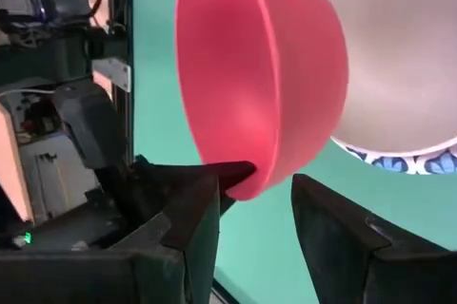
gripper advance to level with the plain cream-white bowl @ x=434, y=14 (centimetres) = 15.7
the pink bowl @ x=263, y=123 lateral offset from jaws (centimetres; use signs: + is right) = 1.7
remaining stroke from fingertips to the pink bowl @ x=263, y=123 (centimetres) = 12.3
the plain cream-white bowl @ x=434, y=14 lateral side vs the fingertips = right
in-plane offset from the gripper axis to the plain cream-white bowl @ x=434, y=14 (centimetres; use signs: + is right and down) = (14.9, -6.4)
